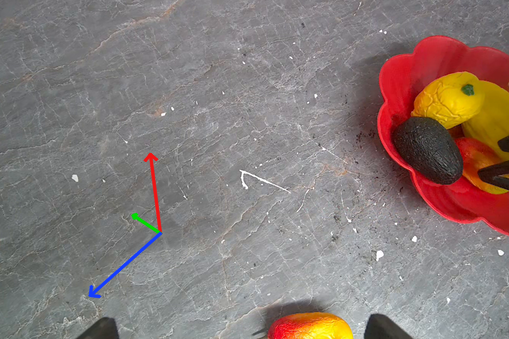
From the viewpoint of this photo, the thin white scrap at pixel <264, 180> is thirty-three centimetres away.
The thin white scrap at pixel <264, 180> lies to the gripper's right.
